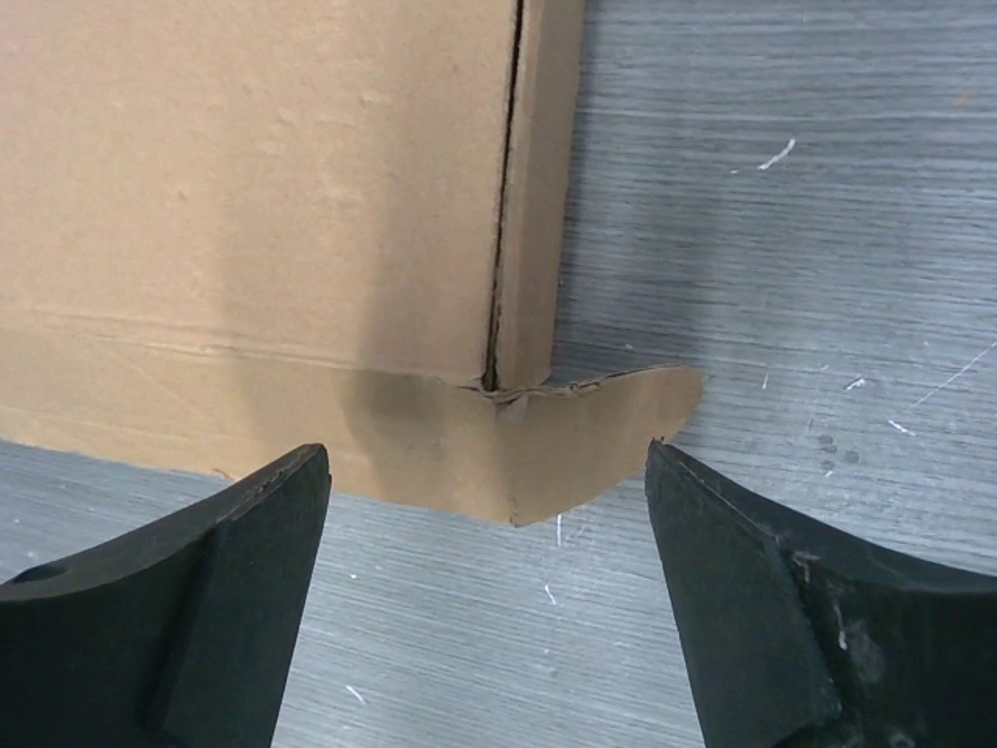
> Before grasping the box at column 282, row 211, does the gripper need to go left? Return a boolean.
true
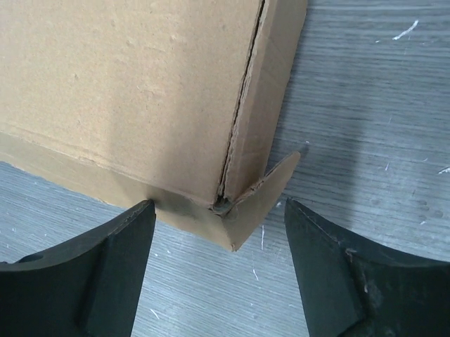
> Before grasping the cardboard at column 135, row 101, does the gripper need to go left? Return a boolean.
true
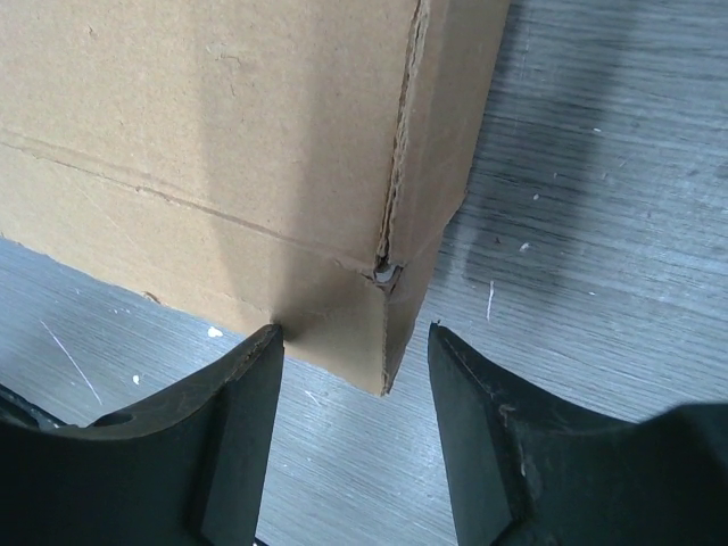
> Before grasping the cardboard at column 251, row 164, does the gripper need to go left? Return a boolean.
true
